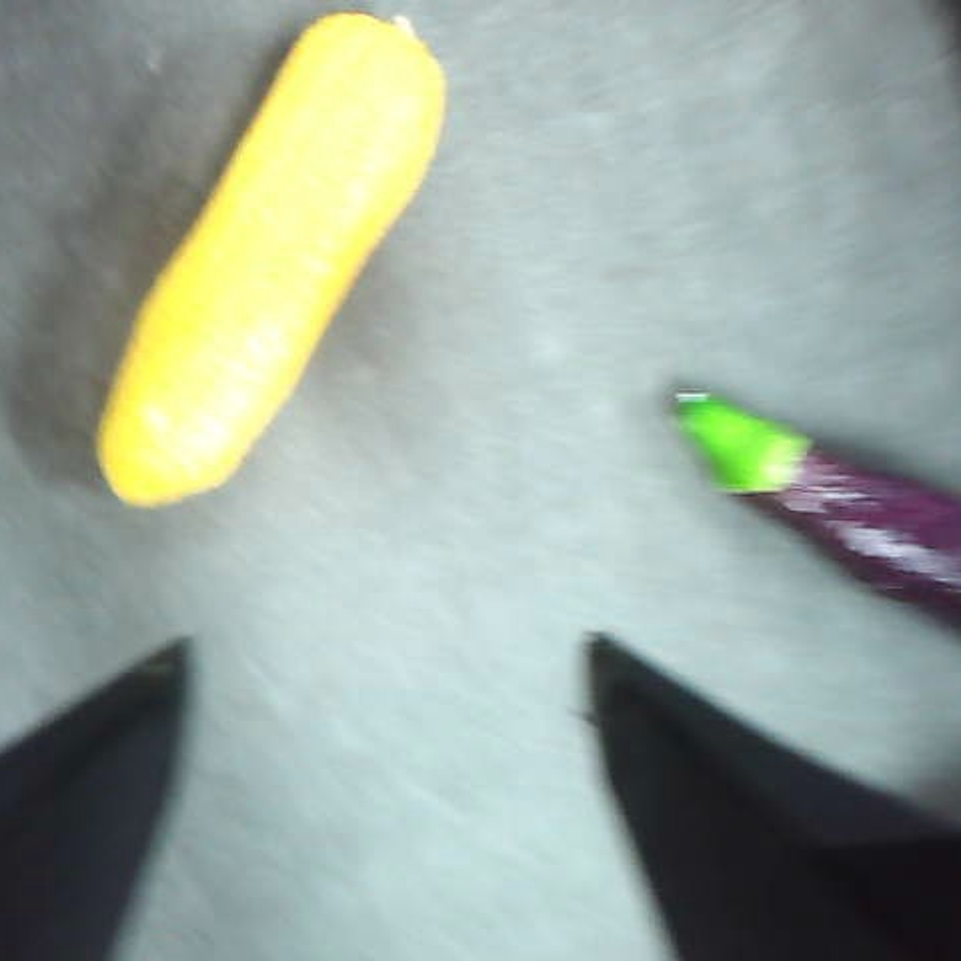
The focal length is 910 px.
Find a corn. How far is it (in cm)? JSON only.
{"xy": [273, 263], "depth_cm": 21.3}
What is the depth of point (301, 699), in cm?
24.6
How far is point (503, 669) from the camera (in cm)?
25.8
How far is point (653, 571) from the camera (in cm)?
26.8
